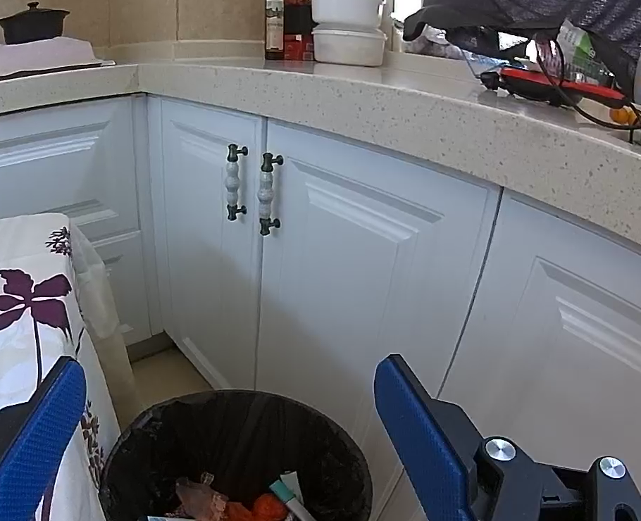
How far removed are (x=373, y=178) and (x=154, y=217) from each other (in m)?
0.635

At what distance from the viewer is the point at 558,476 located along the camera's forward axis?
0.078m

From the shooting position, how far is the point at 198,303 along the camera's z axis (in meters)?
0.878

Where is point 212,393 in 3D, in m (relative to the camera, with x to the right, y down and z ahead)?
(-0.126, 0.161, 0.496)

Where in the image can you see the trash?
(237, 520)

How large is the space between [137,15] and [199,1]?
253mm

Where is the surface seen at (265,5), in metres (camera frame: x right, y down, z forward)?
(-0.106, -0.604, 0.903)

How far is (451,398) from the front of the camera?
0.467m

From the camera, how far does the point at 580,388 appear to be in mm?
344

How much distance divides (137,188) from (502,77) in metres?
0.766

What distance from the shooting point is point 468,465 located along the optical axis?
78 mm

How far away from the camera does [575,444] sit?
350mm

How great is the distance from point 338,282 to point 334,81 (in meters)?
0.249

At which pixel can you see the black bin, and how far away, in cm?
(343,471), 44.1 cm

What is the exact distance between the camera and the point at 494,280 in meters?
0.396

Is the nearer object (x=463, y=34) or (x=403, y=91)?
(x=403, y=91)

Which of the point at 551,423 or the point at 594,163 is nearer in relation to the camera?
the point at 594,163

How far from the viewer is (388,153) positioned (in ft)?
1.448

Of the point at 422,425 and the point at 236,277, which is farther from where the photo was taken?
the point at 236,277
